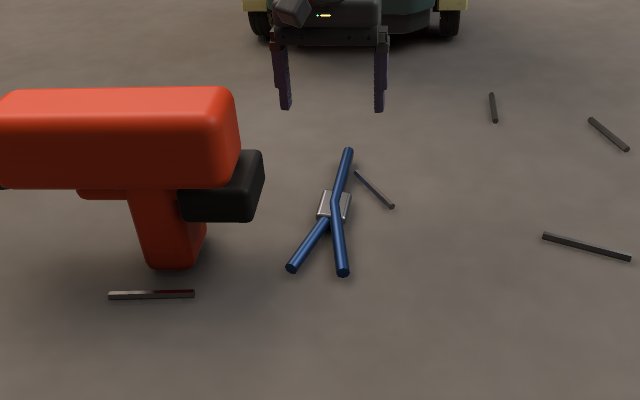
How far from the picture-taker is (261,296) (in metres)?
0.66

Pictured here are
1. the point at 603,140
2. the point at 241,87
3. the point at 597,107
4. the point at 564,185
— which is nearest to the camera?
the point at 564,185

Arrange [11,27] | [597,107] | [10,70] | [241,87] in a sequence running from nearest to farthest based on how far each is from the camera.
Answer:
[597,107], [241,87], [10,70], [11,27]

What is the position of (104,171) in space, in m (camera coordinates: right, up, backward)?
(-0.221, 0.029, -0.614)

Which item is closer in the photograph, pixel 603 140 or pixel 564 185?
pixel 564 185

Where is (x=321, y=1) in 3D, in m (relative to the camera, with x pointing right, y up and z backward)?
(0.002, 0.200, -0.603)

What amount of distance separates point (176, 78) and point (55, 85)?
0.788 feet

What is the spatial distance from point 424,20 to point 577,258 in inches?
25.81

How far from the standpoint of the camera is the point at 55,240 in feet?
2.51

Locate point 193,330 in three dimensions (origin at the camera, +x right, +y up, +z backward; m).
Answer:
(-0.132, -0.136, -0.625)

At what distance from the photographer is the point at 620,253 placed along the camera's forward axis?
670 millimetres

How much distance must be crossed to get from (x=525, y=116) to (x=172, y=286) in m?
0.62

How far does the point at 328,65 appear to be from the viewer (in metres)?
1.18

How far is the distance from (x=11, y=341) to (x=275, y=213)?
0.34 m

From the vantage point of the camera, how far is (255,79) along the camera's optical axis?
114.4 cm

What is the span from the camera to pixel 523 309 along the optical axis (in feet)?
2.04

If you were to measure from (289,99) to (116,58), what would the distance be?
2.367 ft

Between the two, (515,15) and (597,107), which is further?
(515,15)

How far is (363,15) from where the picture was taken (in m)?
0.61

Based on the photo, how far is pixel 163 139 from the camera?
58.5cm

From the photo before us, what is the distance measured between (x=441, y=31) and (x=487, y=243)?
25.80 inches

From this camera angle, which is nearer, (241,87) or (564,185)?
(564,185)

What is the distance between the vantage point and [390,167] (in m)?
0.86
